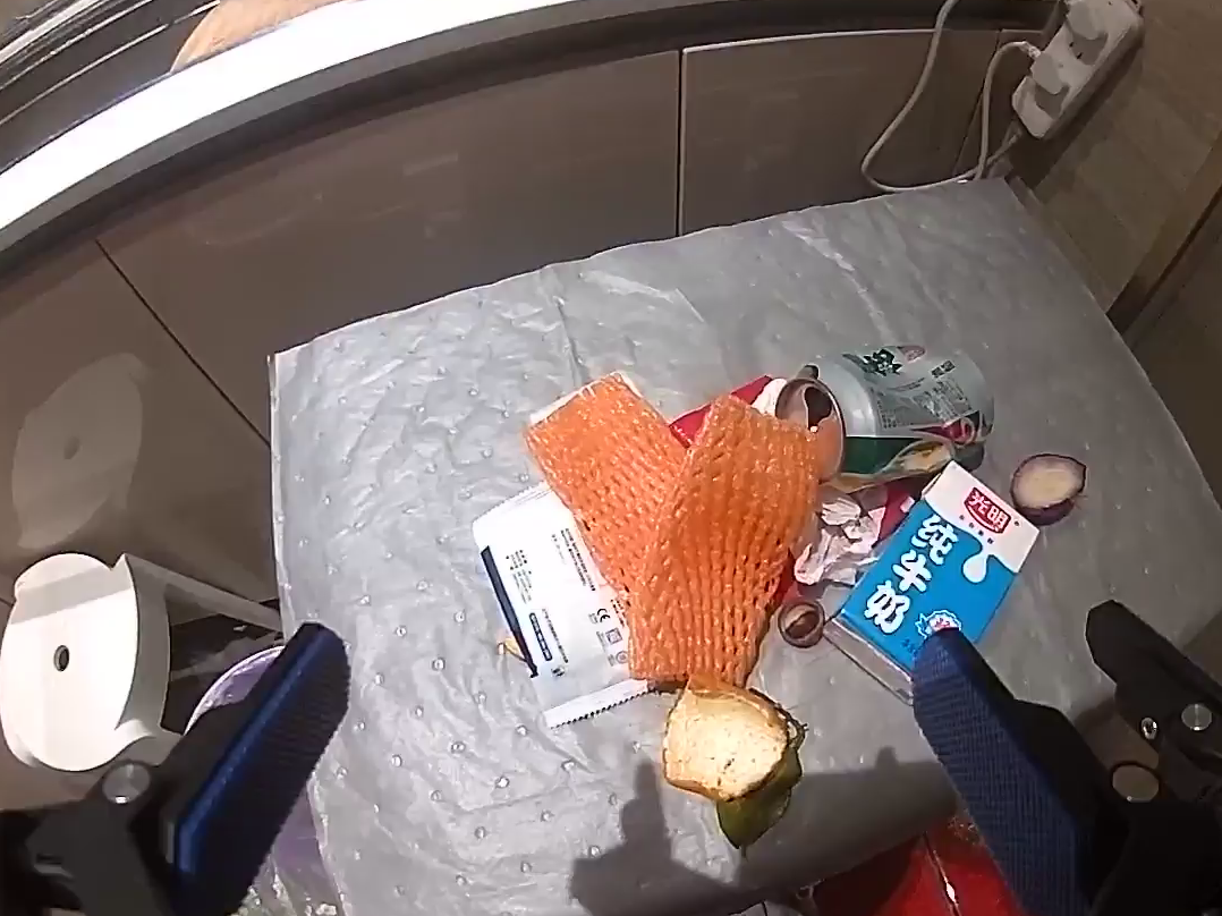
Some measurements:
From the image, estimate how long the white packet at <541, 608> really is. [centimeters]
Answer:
11.2 cm end to end.
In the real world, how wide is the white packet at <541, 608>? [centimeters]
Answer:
Best guess: 5.3 cm.
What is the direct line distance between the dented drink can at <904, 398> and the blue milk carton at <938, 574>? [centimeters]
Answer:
Estimated: 8.8 cm.
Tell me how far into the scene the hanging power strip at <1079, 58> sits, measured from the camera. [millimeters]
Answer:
411 mm, roughly.
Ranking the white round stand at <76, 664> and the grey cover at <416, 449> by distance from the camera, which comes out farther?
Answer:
The white round stand is the farther one.
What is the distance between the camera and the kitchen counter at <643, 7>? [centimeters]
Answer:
38.8 cm, roughly.
